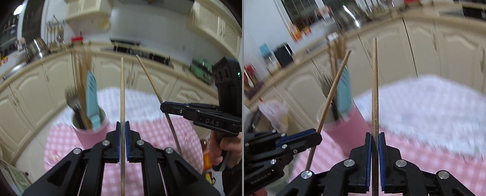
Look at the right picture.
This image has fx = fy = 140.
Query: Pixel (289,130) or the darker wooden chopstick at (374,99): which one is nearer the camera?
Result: the darker wooden chopstick at (374,99)
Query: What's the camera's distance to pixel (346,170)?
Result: 7.2 centimetres
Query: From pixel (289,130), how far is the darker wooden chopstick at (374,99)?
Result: 135.9 centimetres
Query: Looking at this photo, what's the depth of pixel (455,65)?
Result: 73.7 centimetres
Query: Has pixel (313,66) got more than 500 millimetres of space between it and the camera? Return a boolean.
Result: true
